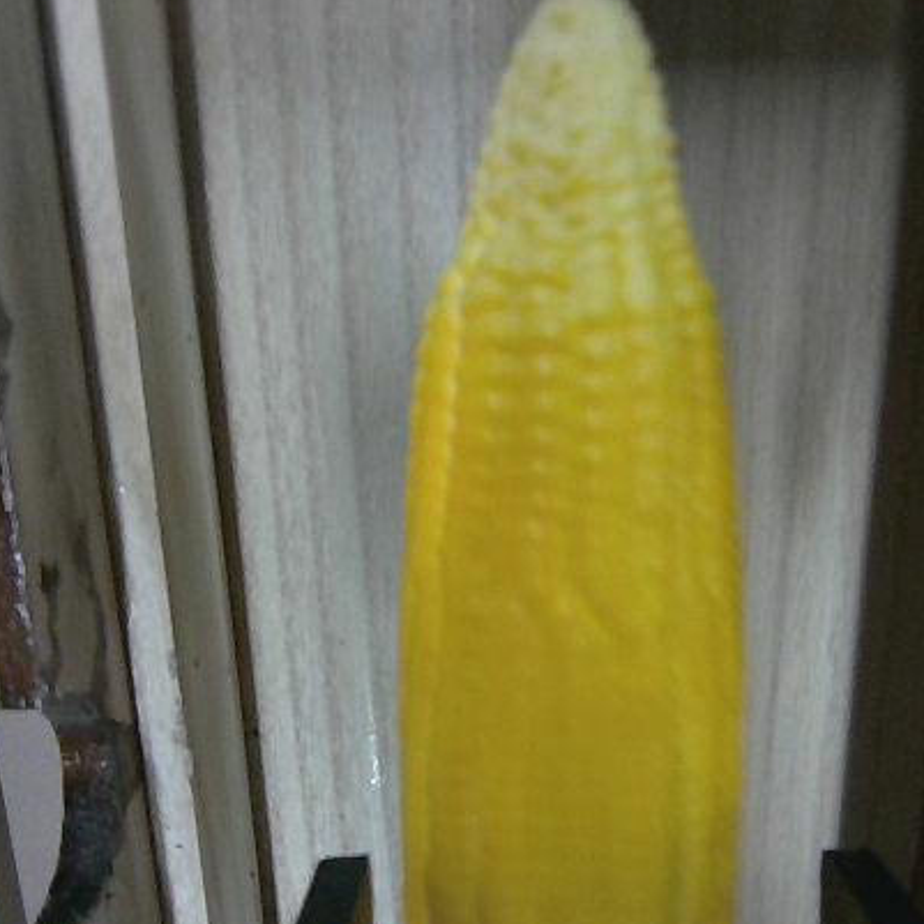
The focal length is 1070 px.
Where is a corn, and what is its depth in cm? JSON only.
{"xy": [572, 653], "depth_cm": 14.8}
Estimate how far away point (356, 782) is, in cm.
20.5
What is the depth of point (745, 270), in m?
0.173
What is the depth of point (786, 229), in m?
0.171
